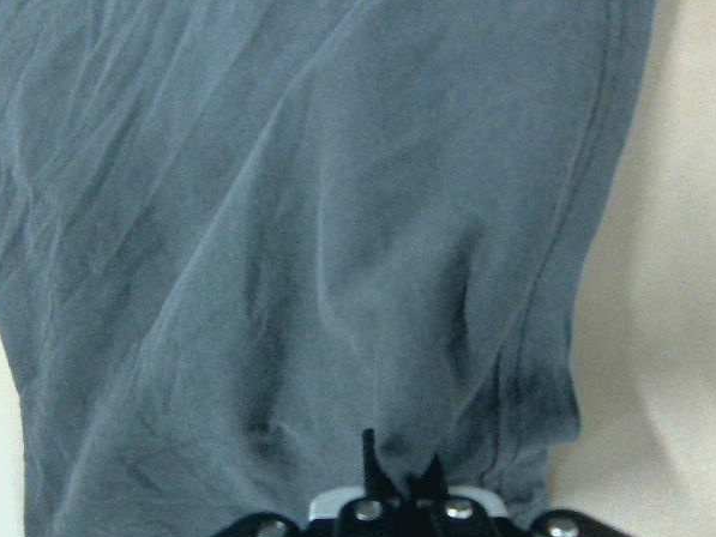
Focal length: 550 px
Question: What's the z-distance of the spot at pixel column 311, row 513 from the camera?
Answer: approximately 11.9 centimetres

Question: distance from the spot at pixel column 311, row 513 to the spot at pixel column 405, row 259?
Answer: approximately 8.3 centimetres

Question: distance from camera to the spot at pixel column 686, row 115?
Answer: approximately 15.7 centimetres

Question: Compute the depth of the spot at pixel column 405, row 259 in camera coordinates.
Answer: approximately 17.5 centimetres

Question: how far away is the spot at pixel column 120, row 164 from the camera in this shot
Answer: approximately 26.8 centimetres

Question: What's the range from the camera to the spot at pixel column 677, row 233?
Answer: approximately 16.0 centimetres

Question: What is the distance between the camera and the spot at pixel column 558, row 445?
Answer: approximately 18.2 centimetres

